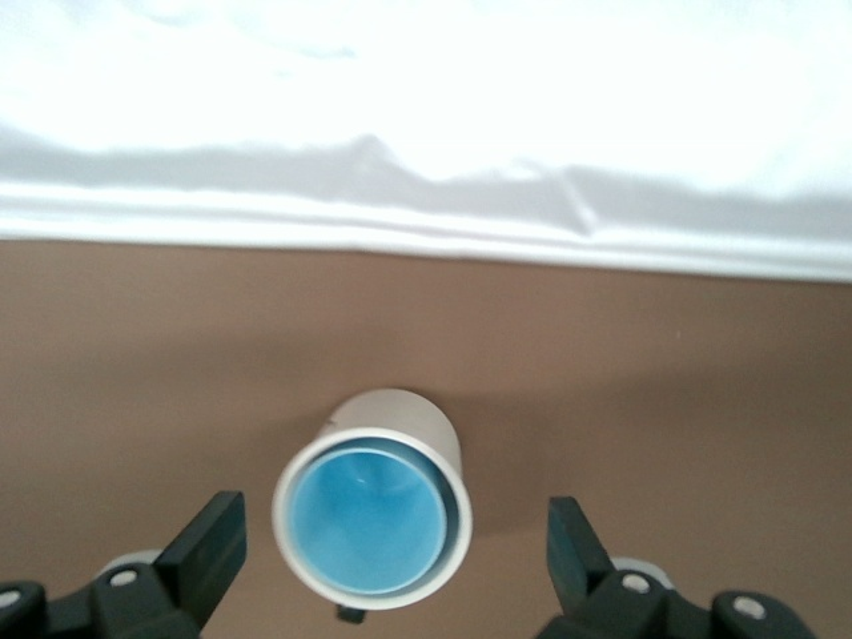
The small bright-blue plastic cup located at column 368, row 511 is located 13.2 centimetres from the end effector's fingertips.
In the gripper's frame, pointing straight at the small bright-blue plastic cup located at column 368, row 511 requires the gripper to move down.
